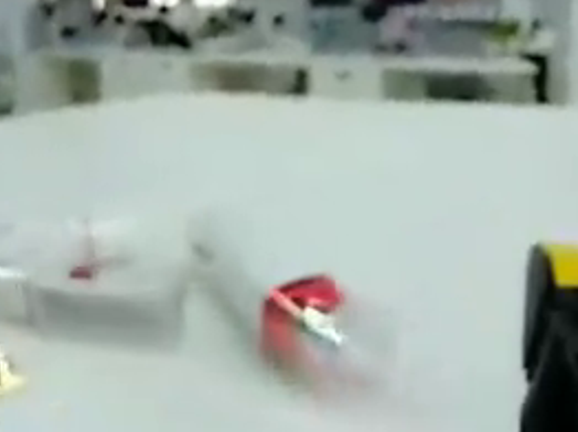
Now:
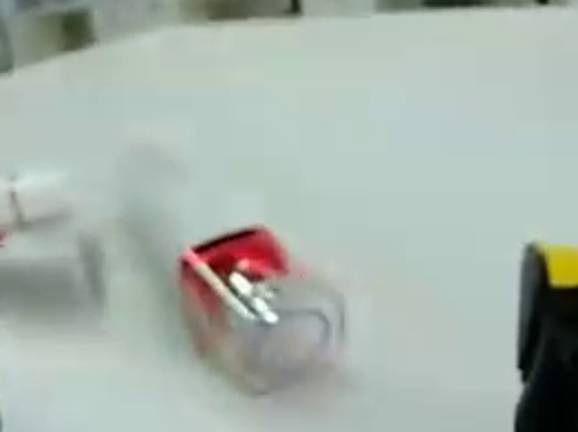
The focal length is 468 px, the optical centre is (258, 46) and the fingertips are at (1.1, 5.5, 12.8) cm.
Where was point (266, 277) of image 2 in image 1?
[332, 310]
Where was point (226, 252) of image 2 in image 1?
[299, 293]
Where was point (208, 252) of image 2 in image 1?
[287, 292]
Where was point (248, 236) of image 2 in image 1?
[316, 282]
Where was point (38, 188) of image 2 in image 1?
[112, 235]
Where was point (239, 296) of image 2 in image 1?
[313, 325]
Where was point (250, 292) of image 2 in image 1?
[321, 322]
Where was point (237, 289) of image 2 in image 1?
[310, 321]
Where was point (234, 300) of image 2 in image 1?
[310, 328]
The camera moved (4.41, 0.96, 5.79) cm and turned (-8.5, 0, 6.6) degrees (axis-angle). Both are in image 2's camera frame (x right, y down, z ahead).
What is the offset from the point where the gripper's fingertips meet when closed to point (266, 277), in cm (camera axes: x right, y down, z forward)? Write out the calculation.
Same point in image 1: (332, 310)
Lens distortion: too large to triangulate
Depth ≈ 14.6 cm
Right of the camera ≈ 0.3 cm
Down from the camera ≈ 7.9 cm
From the fingertips = (right, down, depth) - fingertips = (0.3, 7.9, 14.6) - (1.1, 5.5, 12.8) = (-0.8, 2.4, 1.8) cm
Is that point where the fingertips would close? no
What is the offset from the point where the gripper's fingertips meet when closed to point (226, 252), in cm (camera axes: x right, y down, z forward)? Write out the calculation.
Same point in image 1: (299, 293)
Lens distortion: too large to triangulate
Depth ≈ 15.5 cm
Right of the camera ≈ -1.1 cm
Down from the camera ≈ 7.3 cm
From the fingertips = (right, down, depth) - fingertips = (-1.1, 7.3, 15.5) - (1.1, 5.5, 12.8) = (-2.2, 1.8, 2.7) cm
Is that point where the fingertips would close? no
